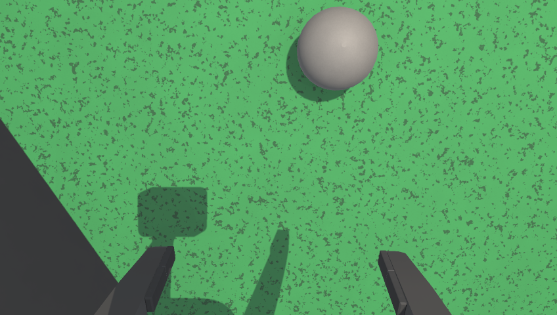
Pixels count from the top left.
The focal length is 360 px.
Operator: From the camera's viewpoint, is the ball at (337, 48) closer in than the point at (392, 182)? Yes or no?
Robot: Yes
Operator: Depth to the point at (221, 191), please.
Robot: The camera is 0.302 meters from the point at (221, 191).
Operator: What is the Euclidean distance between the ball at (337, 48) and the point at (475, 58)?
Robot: Straight line: 0.131 meters.
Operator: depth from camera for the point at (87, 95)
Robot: About 0.287 meters from the camera.
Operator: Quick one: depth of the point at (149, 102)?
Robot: 0.288 meters.
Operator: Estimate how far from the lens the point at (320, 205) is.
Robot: Close to 0.304 meters.
